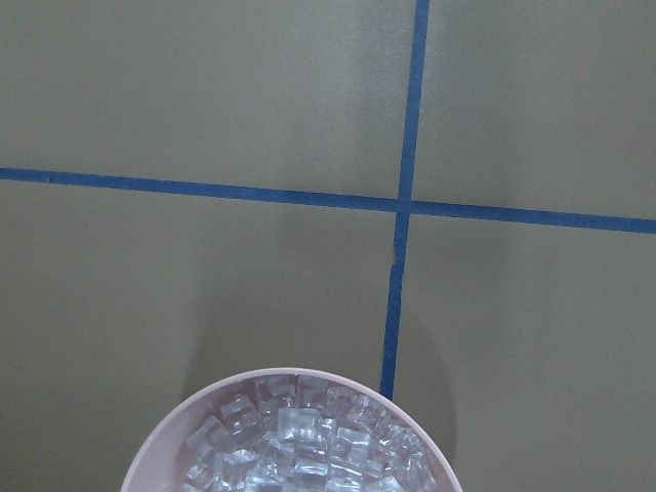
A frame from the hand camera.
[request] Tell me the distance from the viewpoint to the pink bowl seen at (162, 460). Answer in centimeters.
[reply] 29
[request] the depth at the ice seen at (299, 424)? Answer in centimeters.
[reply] 29
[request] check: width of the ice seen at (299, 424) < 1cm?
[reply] No
